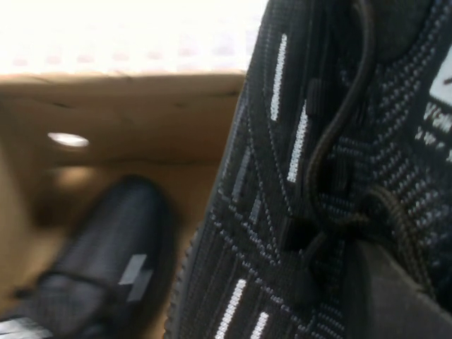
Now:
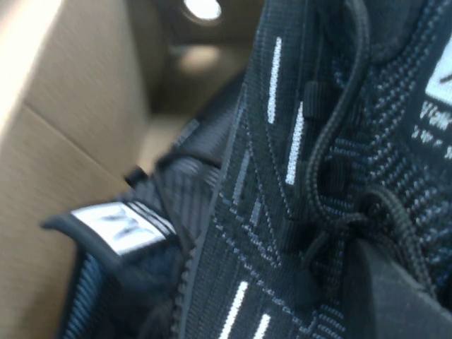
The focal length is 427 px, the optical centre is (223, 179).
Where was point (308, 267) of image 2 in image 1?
moved
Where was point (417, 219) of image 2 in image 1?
moved
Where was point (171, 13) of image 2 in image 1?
[45, 147]
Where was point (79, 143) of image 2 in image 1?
out of view
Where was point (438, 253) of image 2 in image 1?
on the gripper
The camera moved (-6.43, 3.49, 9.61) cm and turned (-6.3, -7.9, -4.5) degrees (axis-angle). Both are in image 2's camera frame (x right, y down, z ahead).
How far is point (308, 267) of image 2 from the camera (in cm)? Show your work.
In image 1: it moved, so can't triangulate
Depth by eye ≈ 12.3 cm
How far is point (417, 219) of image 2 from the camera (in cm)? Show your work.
In image 1: it moved, so can't triangulate
Depth by eye ≈ 9.5 cm
